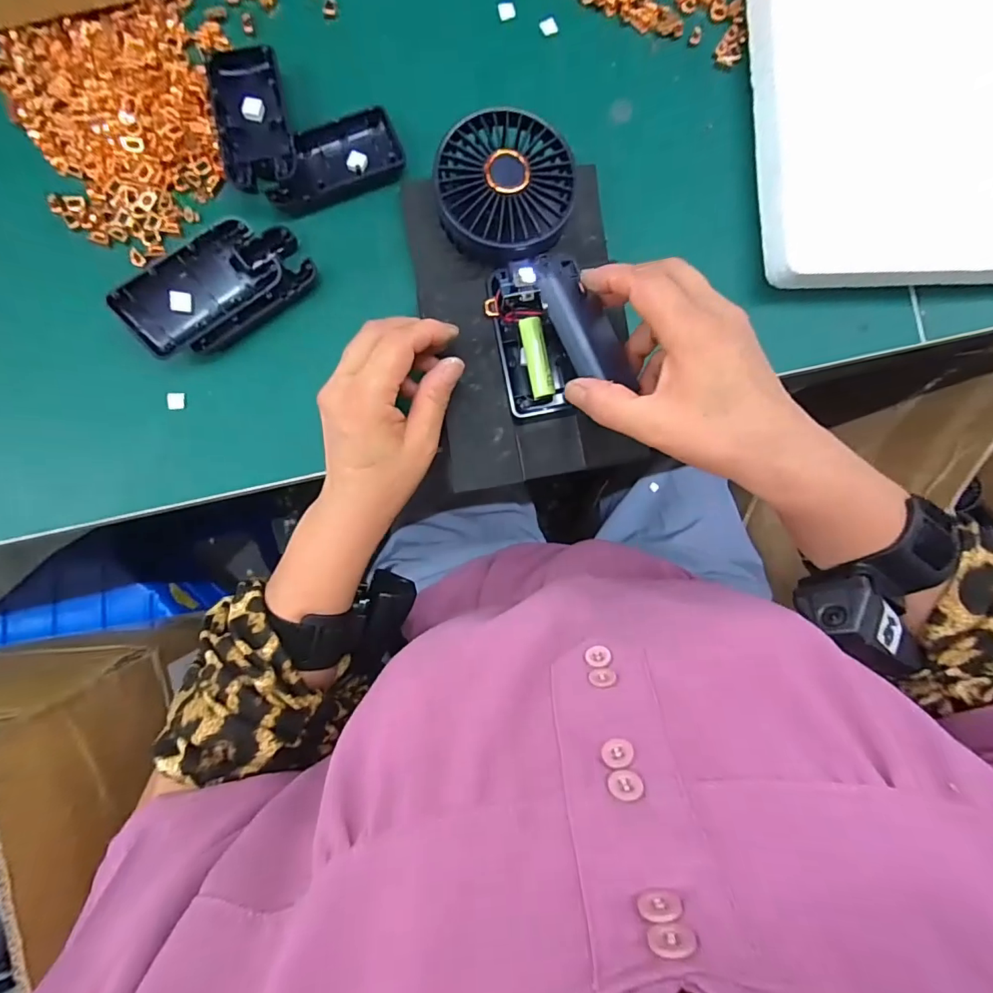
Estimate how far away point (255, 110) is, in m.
0.303
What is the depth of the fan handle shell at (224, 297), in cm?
30.1
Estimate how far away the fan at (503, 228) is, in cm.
31.1
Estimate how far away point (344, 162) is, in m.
0.315
